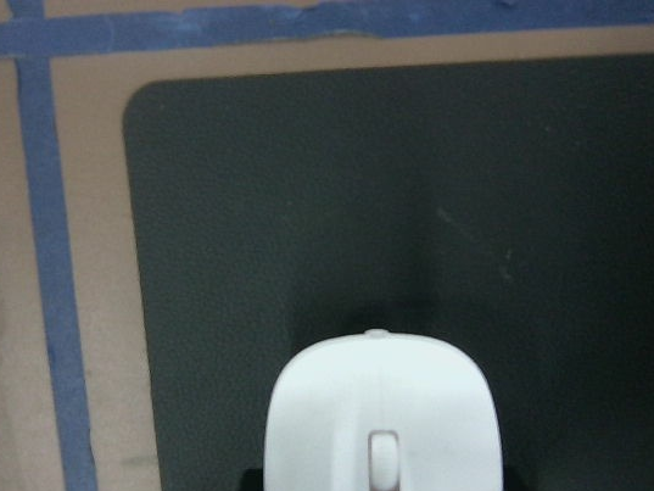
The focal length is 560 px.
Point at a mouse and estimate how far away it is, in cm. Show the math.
Location: (384, 445)
Opposite edges: (264, 457), (501, 457)
Size in the image = 501 - 264 = 237 px
Real size ≈ 5.8 cm
Distance = focal length * real size / size in the image = 560 * 5.8 / 237 = 13.7 cm
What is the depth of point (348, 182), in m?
0.15
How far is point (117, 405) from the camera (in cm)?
16.3
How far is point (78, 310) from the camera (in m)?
0.16
